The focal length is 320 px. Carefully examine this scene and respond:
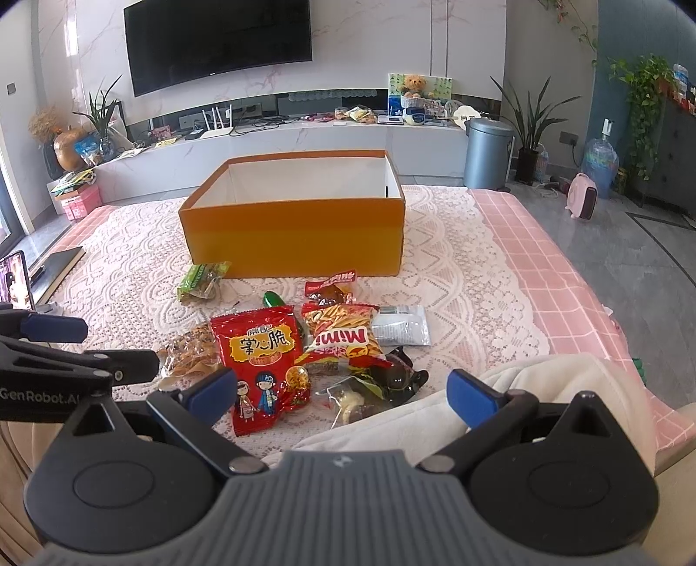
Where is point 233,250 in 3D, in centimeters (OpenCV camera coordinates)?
(-14.5, -5.6, 41.4)

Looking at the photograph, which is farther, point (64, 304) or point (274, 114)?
point (274, 114)

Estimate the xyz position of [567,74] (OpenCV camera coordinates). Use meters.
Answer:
(1.503, -1.460, 1.410)

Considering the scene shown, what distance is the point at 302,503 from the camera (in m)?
0.04

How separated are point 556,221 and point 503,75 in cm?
99.1

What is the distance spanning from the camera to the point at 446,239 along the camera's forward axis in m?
0.51

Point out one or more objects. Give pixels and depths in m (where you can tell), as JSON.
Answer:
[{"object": "red bag", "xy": [261, 362], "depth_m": 0.298}, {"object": "phone", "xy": [15, 279]}, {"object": "dark green pack", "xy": [383, 383], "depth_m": 0.277}, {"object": "open orange box", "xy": [292, 227], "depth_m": 0.390}, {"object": "cream sleeve", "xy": [428, 424], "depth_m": 0.180}, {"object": "clear nut pack", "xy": [192, 348]}]

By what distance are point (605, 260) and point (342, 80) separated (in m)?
1.71

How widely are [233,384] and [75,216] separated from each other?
2466 millimetres

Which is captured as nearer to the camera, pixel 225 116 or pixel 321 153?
pixel 321 153

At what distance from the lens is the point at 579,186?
4.443 ft

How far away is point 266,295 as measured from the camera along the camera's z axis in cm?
38.8

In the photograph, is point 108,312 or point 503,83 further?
point 503,83

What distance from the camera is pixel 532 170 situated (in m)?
1.70

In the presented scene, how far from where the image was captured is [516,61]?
1435 millimetres

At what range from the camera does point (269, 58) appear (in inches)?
56.88

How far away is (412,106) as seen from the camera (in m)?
1.61

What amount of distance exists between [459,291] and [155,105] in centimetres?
223.5
